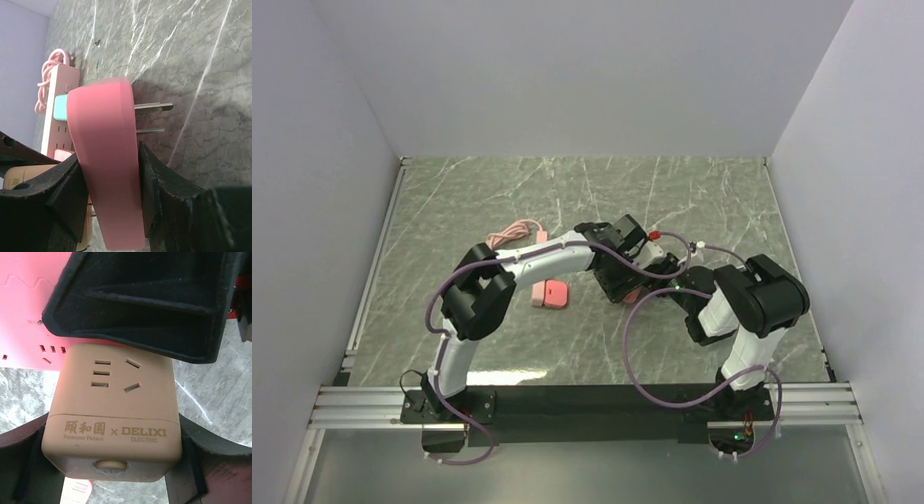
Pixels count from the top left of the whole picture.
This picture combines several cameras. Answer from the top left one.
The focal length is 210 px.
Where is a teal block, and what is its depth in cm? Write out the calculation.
Position in the image: (60, 106)
Edge pixels: (59, 120), (60, 95)
Span in pixels = √((60 − 59)² + (120 − 95)²) = 25 px
Actual span ≈ 3.9 cm
Depth = focal length × actual span ÷ span in pixels = 210 × 3.9 ÷ 25 = 32.8 cm
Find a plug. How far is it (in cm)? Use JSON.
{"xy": [107, 156], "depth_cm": 10.1}
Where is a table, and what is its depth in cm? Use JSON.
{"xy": [203, 60], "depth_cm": 14.5}
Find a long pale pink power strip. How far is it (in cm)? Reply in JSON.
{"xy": [62, 88], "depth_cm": 34.7}
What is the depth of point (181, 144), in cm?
15.2
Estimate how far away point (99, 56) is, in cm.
30.8
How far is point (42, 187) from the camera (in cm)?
7.4
